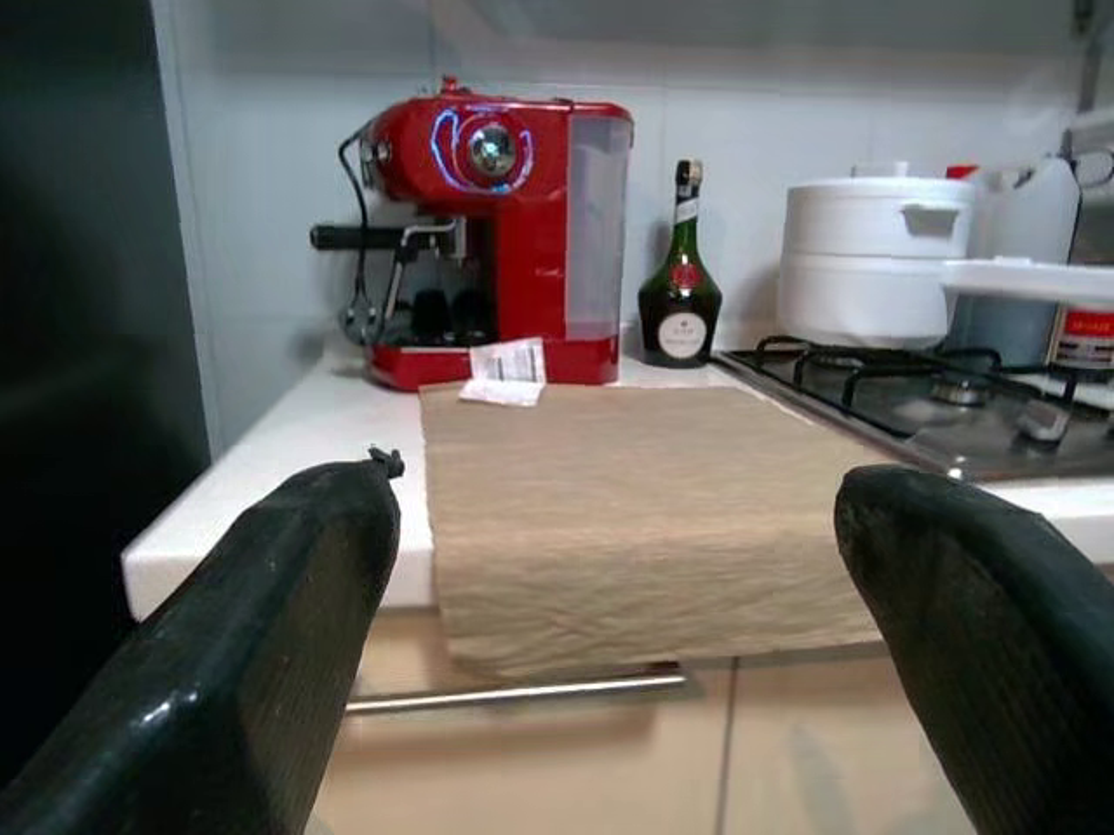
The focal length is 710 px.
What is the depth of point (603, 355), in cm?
72.0
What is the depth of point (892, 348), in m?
0.75
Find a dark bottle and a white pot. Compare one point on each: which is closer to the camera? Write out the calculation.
Dark bottle: pixel (677, 242), depth ≈ 82.7 cm
White pot: pixel (869, 242), depth ≈ 70.7 cm
Depths: 70.7 < 82.7
Closer: white pot
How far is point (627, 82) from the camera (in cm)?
86.1
